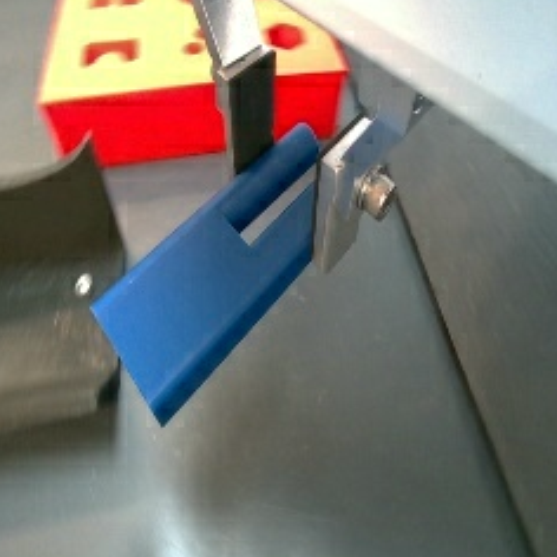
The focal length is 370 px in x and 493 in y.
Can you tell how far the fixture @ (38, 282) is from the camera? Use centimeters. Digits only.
23.5
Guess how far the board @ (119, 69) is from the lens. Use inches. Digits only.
10.8
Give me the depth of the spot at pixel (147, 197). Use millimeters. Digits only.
285
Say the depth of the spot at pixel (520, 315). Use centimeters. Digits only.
20.8
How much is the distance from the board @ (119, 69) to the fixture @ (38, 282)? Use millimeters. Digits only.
132
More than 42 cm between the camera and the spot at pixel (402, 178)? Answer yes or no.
no
